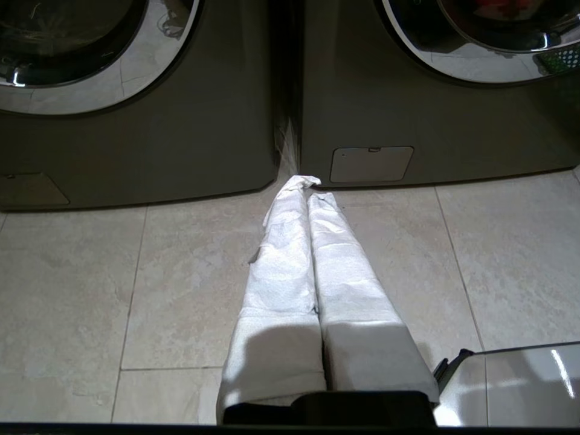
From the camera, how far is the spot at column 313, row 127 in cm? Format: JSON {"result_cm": 77.5}
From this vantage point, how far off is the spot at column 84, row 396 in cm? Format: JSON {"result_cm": 70.1}
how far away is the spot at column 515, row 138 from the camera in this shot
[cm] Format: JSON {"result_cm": 83.3}
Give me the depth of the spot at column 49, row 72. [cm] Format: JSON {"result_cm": 59.4}
